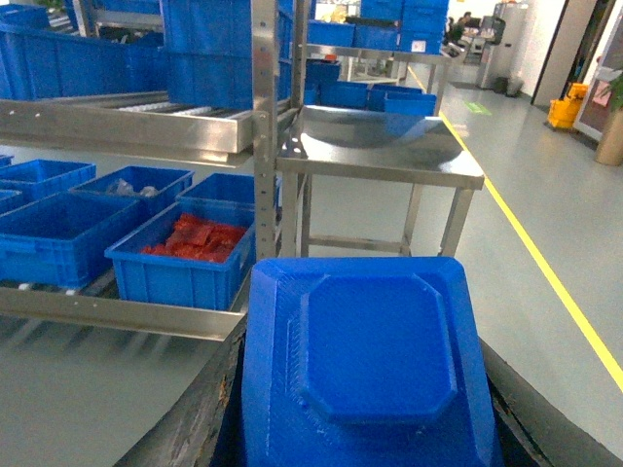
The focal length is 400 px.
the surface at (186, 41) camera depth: 1220 millimetres
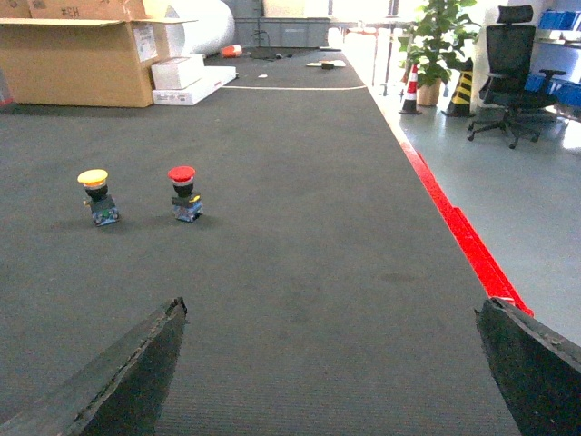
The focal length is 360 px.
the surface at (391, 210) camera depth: 612 millimetres
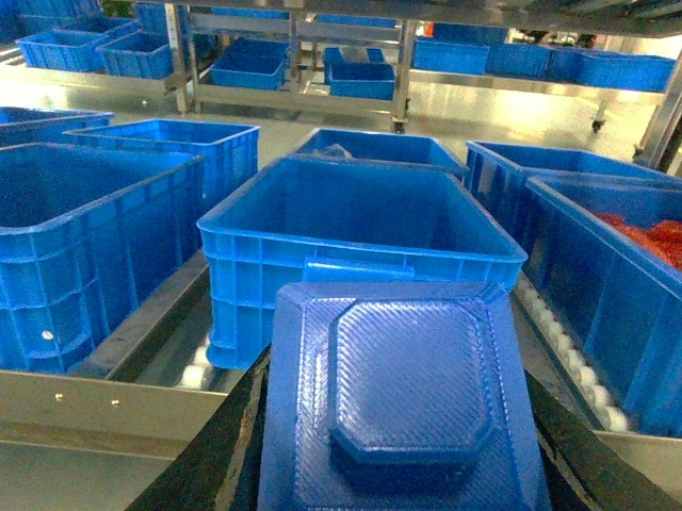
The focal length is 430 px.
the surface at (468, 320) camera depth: 68 millimetres
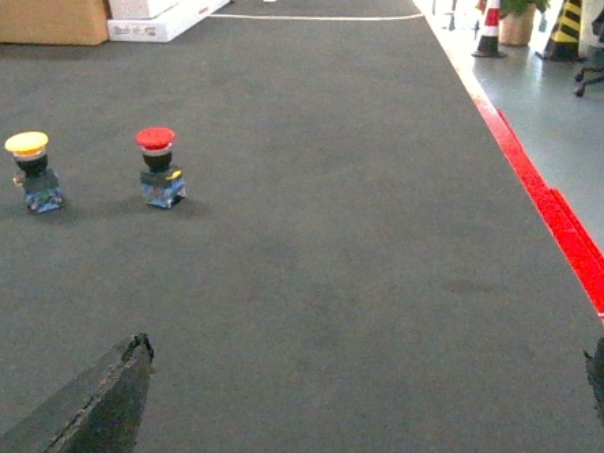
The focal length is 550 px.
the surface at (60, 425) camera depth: 76 millimetres
